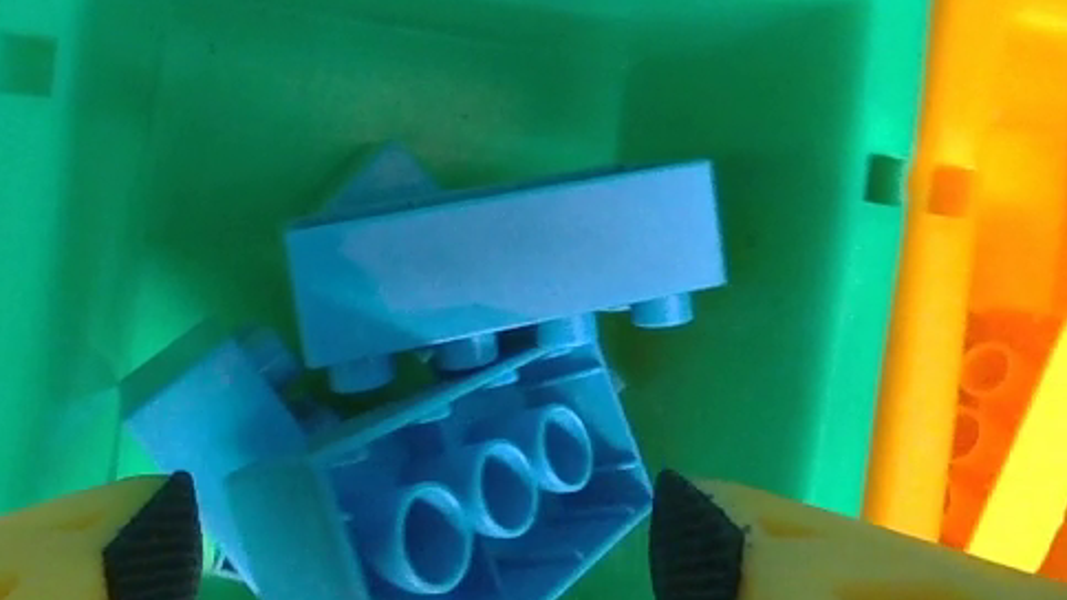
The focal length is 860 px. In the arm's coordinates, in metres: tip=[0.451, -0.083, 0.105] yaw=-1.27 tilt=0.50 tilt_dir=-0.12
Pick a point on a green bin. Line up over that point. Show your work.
Green bin: at (62, 118)
Going straight down, the gripper lands at: (384, 449)
Gap right in the picture ≈ -0.040 m
Gap up in the picture ≈ 0.045 m
Picture right, in the arm's axes = (cos(yaw), sin(yaw)) = (cos(-1.27), sin(-1.27)) = (0.296, -0.955)
Picture up, in the arm's axes = (-sin(yaw), cos(yaw)) = (0.955, 0.296)
Move = gap right · picture right + gap up · picture up = -0.040 · (0.296, -0.955) + 0.045 · (0.955, 0.296) = (0.031, 0.052) m
New position = tip + move = (0.451, -0.083) + (0.031, 0.052) = (0.482, -0.031) m
Length of the move = √(0.031² + 0.052²) = 0.061 m
Lined up before moving (within 0.02 m)? 0.061 ≥ 0.02, so no
